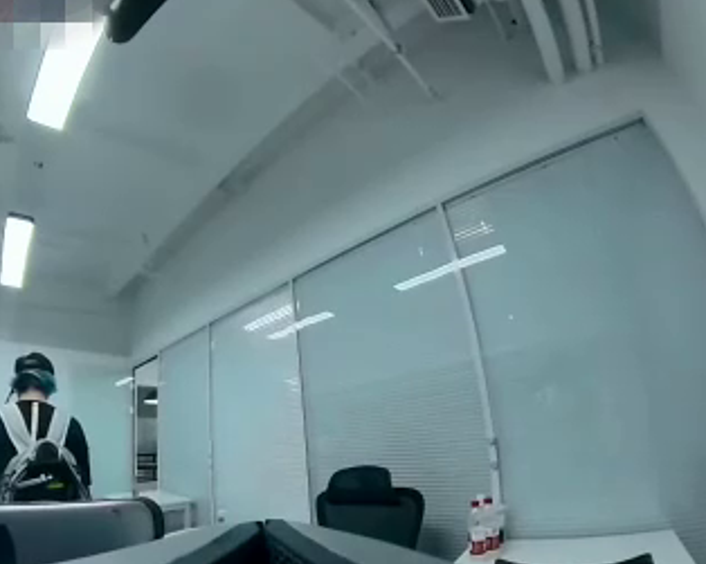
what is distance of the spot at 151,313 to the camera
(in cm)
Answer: It's 355.1 centimetres away.
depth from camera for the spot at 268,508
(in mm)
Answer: Estimated at 1847 millimetres.
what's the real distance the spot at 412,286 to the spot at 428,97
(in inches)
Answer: Roughly 45.7 inches in a straight line.
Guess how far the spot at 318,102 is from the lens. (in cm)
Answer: Roughly 240.5 centimetres from the viewpoint.
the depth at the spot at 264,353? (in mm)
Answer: 2289 millimetres, roughly.
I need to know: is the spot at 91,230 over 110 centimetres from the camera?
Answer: yes
